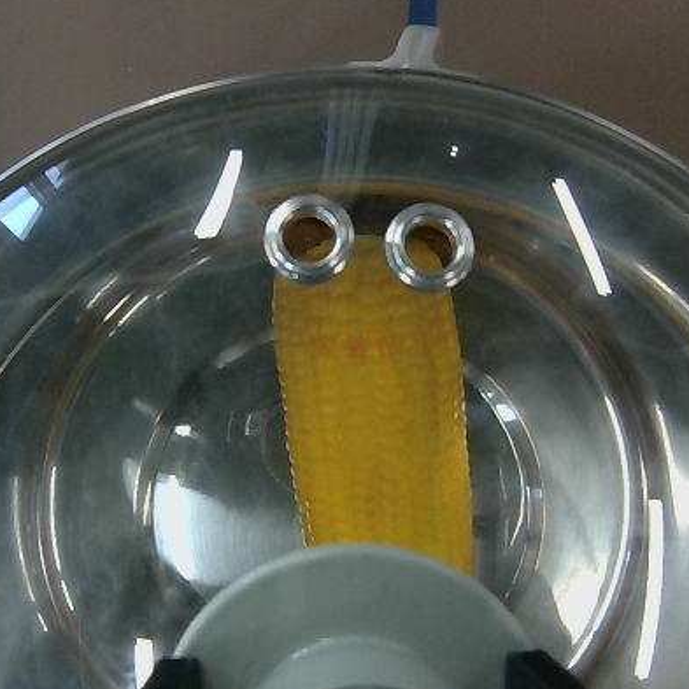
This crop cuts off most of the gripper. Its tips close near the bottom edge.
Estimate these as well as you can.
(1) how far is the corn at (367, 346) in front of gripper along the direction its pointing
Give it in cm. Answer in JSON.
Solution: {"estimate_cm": 5.2}
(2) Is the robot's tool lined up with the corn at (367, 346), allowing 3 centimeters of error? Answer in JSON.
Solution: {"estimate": false}
